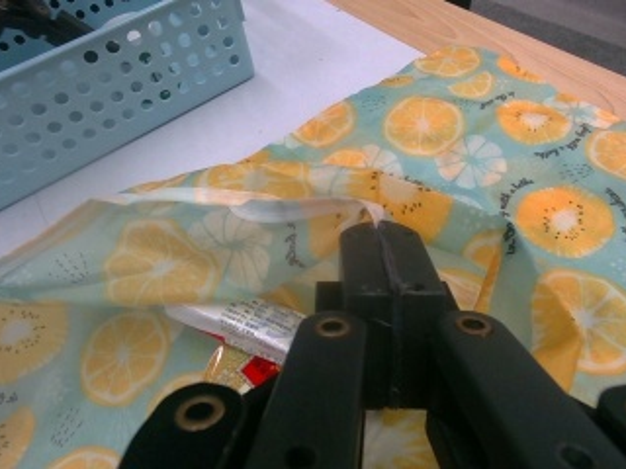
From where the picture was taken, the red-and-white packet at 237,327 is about 17.8 cm away.
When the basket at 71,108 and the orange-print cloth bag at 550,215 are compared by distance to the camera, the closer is the orange-print cloth bag.
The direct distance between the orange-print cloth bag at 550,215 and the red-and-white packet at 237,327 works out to 17.2 cm.
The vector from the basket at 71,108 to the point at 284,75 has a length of 15.5 cm.
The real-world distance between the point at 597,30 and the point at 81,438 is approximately 166.2 cm.
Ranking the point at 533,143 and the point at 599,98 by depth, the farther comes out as the point at 599,98.
